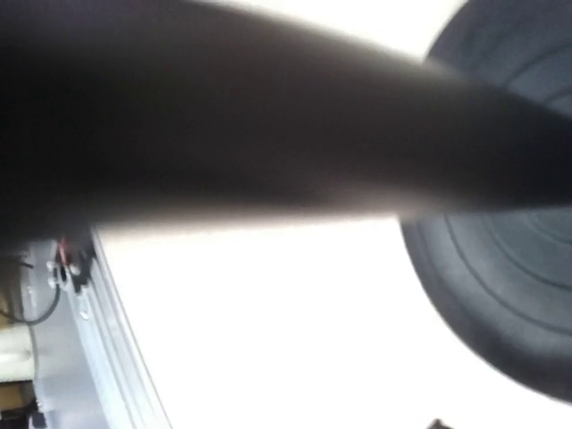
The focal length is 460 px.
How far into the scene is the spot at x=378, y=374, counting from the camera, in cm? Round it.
15 centimetres from the camera.
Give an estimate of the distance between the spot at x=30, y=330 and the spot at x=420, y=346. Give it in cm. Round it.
The distance is about 84 centimetres.
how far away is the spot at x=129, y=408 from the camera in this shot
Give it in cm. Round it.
The camera is 36 centimetres from the spot at x=129, y=408.
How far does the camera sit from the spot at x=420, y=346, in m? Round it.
0.14 metres or so.
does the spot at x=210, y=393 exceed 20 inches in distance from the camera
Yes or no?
no
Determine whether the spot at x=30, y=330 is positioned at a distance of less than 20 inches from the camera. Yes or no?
no
